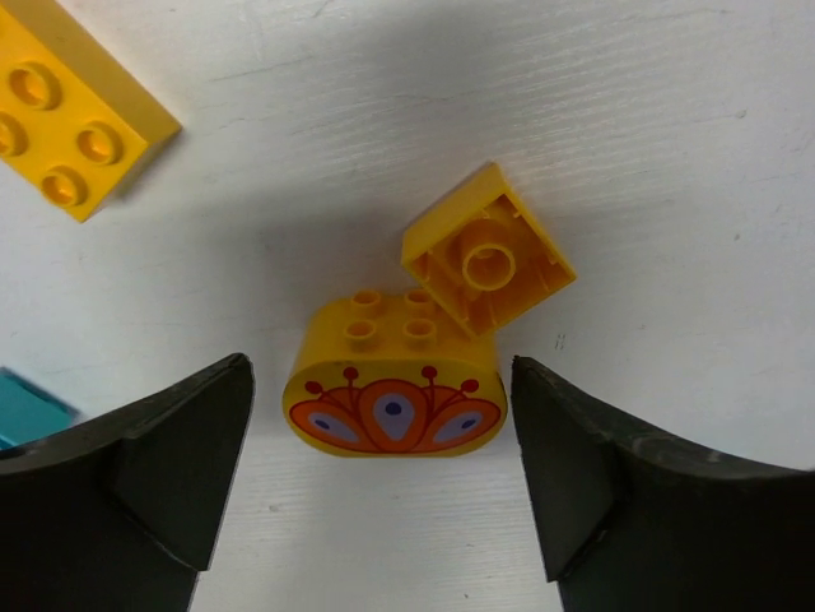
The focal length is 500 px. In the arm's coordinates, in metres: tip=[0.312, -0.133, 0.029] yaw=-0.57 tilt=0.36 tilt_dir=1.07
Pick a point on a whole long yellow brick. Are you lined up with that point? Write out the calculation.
Whole long yellow brick: pixel (80, 124)
Where the gripper would land: (380, 367)
Error right in the image ~ -0.067 m
Error up in the image ~ 0.070 m
Image right, in the arm's axes = (cos(yaw), sin(yaw)) = (cos(-0.57), sin(-0.57)) = (0.842, -0.540)
Image up, in the arm's axes = (-sin(yaw), cos(yaw)) = (0.540, 0.842)
Move = error right * image right + error up * image up = -0.067 * (0.842, -0.540) + 0.070 * (0.540, 0.842) = (-0.019, 0.095) m
Target = tip + move = (0.312, -0.133) + (-0.019, 0.095) = (0.293, -0.038) m
Distance to move = sqrt((-0.019)**2 + 0.095**2) = 0.097 m
Lined up (within 0.02 m)? 0.097 >= 0.02, so no
